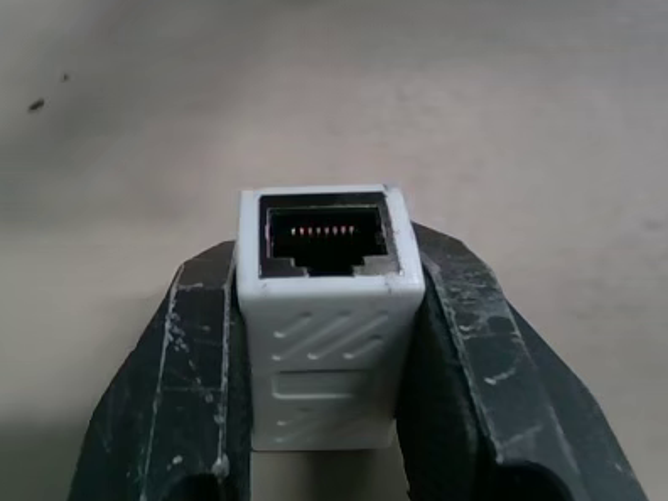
Q1. the camera and pixel (294, 81) less than 87 mm apart?
A1. No

Q2. Which of these two is further from the camera: pixel (301, 139), pixel (522, 425)?
A2. pixel (301, 139)

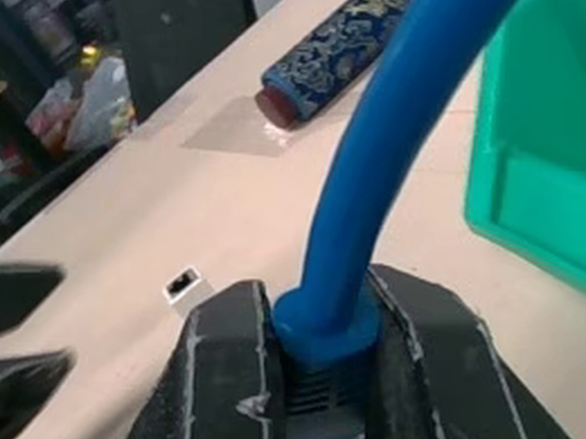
Q3. the camera and pixel (526, 187) less than 100 mm apart?
A3. No

Q4. Which of these two is further from the camera: pixel (264, 190), pixel (251, 41)?
A4. pixel (251, 41)

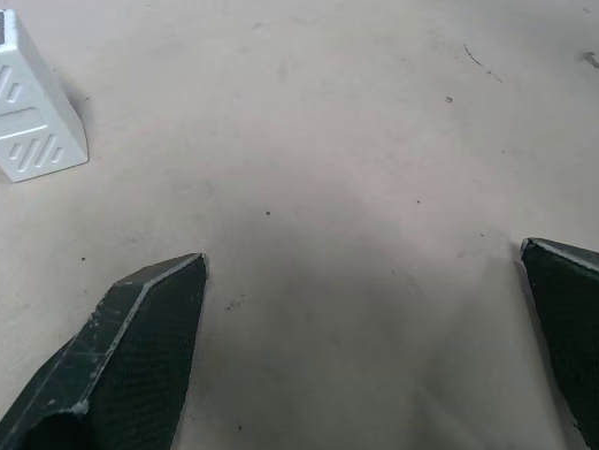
Q5. the camera and pixel (447, 310) less than 40 mm apart?
A5. No

